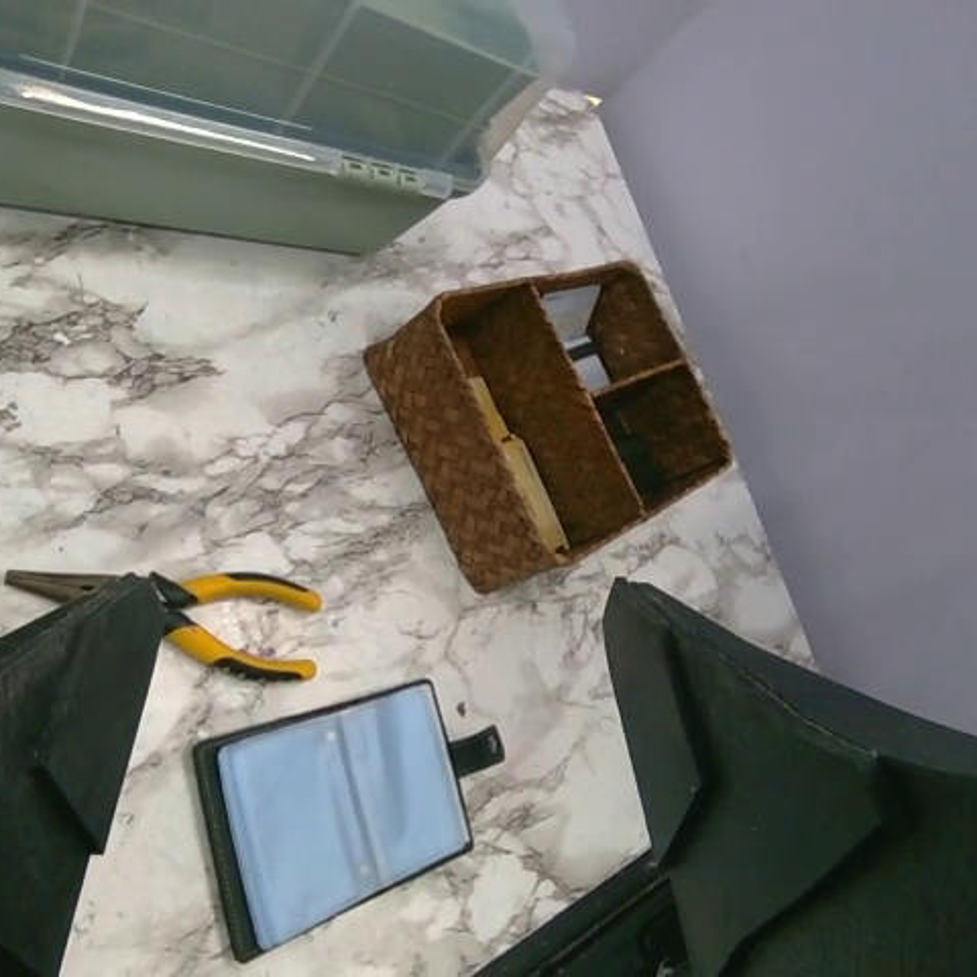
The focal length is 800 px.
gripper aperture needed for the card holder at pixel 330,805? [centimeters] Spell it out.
Ten centimetres
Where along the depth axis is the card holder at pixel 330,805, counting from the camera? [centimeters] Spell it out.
Forty-three centimetres
